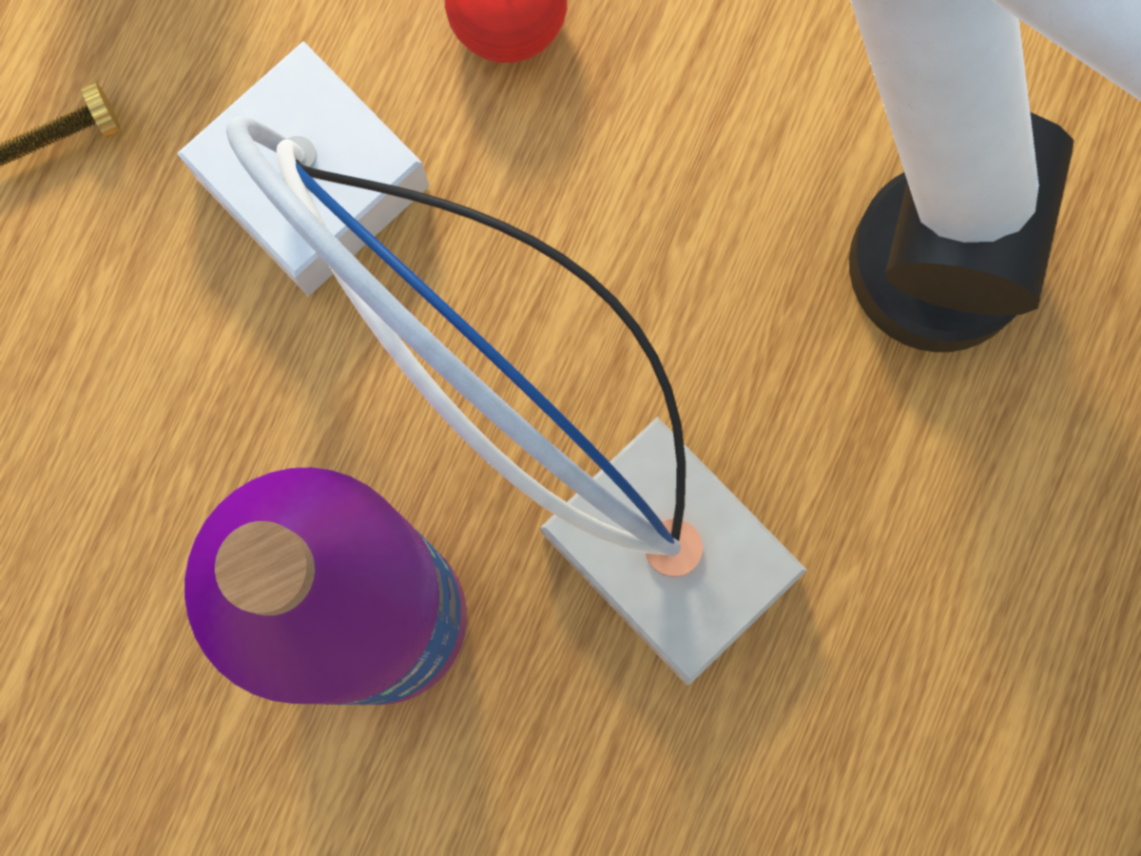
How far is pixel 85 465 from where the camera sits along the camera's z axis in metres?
0.872

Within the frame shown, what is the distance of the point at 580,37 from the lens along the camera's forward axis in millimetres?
906

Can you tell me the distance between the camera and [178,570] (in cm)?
86.2

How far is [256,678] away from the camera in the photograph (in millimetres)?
610

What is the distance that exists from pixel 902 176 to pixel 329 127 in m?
0.292

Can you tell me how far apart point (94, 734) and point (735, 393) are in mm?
369

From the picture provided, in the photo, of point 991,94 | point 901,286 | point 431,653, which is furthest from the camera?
point 901,286

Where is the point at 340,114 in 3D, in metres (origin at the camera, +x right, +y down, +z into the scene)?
(-0.116, -0.159, 0.856)

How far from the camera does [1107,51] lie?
0.490 metres

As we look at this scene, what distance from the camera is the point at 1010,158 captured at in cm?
67.4

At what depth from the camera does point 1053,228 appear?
767 millimetres

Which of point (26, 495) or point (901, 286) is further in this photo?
point (26, 495)

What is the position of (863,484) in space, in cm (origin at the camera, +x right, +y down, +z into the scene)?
(15.0, 2.9, 86.4)

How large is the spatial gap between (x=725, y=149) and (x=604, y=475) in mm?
193

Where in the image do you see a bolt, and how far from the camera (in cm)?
(65,126), 88.2 cm

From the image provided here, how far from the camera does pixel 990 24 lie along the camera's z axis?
0.565m

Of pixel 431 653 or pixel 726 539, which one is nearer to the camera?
pixel 431 653

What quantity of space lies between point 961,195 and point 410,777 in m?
0.392
